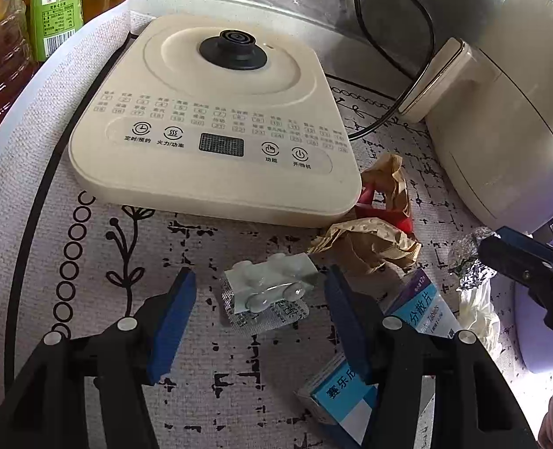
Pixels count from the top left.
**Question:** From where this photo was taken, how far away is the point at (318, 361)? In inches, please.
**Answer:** 5.1 in

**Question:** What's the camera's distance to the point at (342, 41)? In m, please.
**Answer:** 0.254 m

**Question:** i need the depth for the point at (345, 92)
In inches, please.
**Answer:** 10.6 in

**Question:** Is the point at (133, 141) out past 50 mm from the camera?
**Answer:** Yes

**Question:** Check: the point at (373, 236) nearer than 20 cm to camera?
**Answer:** Yes

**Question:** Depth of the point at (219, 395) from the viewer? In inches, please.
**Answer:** 4.1 in

